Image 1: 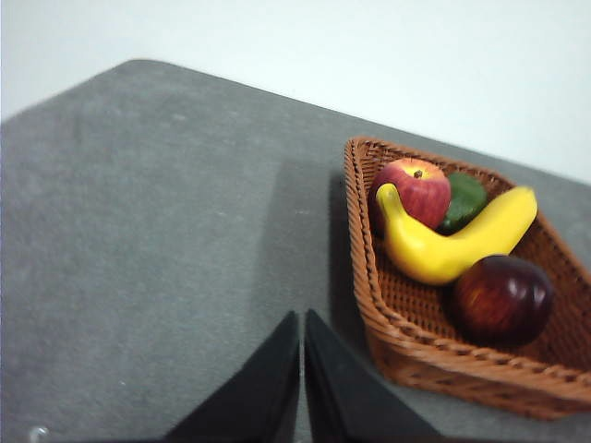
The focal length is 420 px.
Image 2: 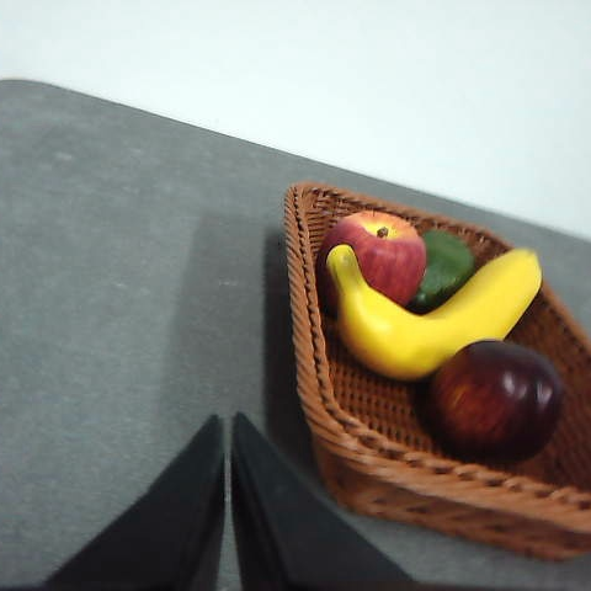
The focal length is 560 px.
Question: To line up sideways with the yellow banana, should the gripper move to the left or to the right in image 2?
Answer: right

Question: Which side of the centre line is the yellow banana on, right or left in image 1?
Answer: right

